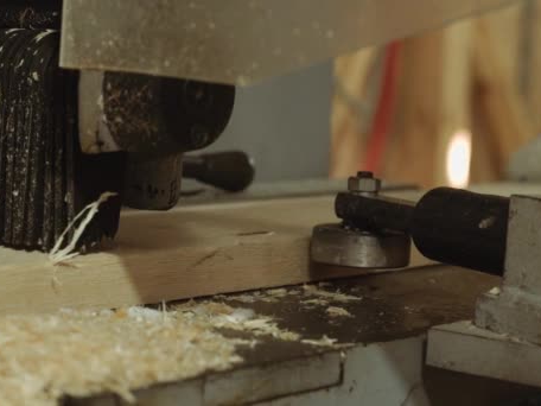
Guess how far pixel (133, 0) is from the lens. Measure in inches. Just the number. 26.4
Check whether the distance from the camera to the curled wood shaving near (77, 230) exceeds 20 inches. True or false? true
Looking at this photo, what's the depth of pixel (13, 19), in inches? Just the number. 30.2
